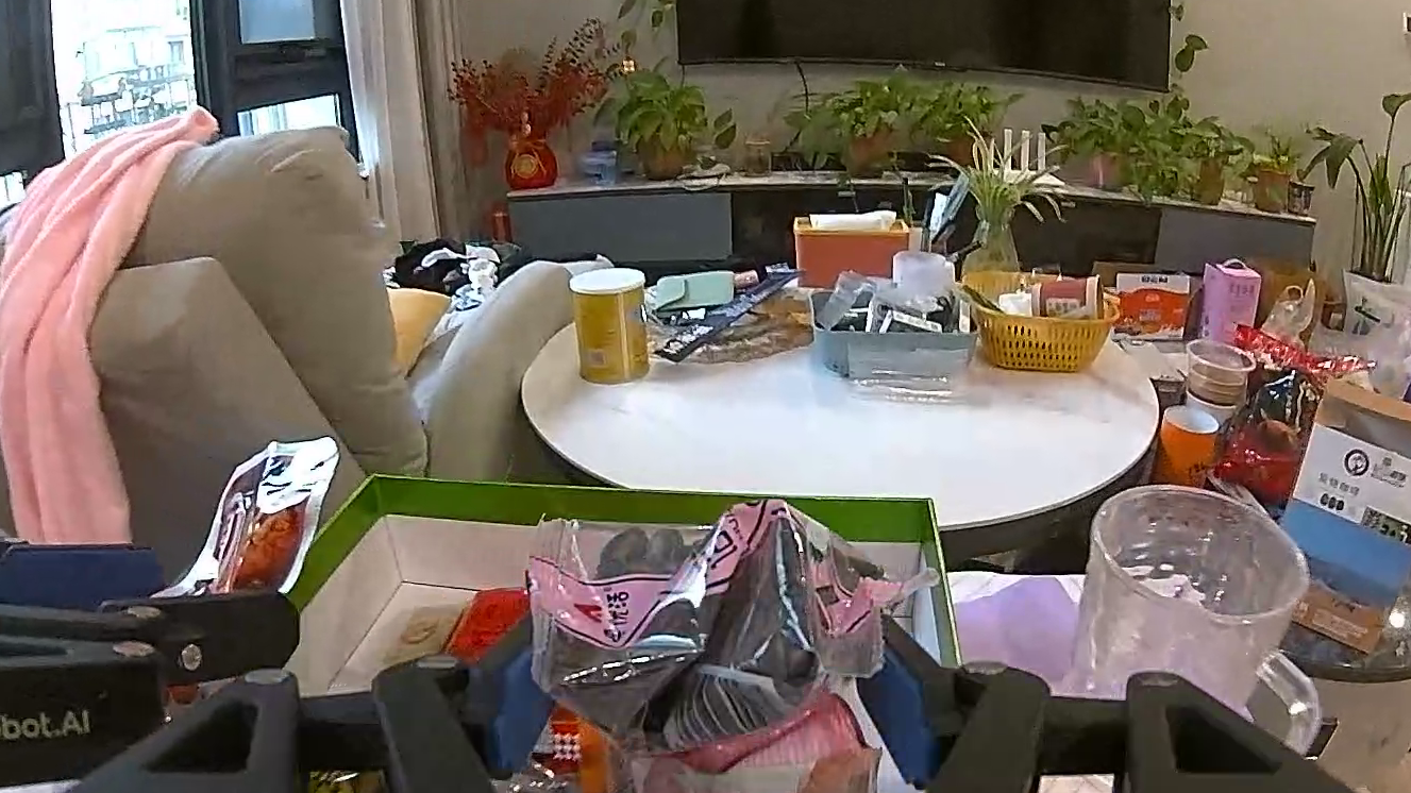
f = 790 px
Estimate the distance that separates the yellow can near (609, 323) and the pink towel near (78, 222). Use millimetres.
568 mm

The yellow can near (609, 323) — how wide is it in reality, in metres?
0.079 m

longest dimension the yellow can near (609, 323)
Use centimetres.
12.9 cm

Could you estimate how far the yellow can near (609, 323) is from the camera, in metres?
0.869 m

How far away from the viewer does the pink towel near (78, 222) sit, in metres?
0.417 m

